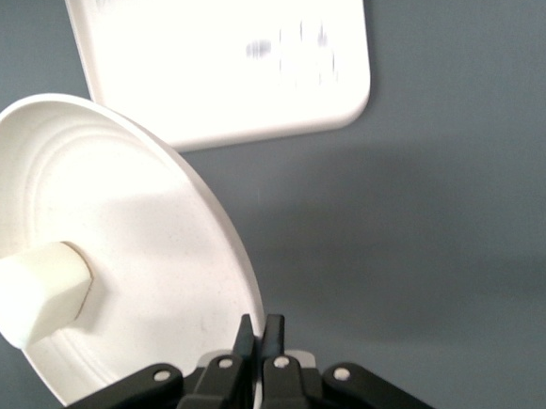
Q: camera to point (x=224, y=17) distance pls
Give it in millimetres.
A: 358mm
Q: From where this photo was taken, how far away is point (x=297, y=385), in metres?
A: 0.104m
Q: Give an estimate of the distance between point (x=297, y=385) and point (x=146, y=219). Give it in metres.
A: 0.108m
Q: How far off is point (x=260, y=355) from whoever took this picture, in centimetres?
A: 14.0cm
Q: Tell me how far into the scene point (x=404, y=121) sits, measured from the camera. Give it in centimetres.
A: 33.4cm
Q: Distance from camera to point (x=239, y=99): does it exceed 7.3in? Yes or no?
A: Yes
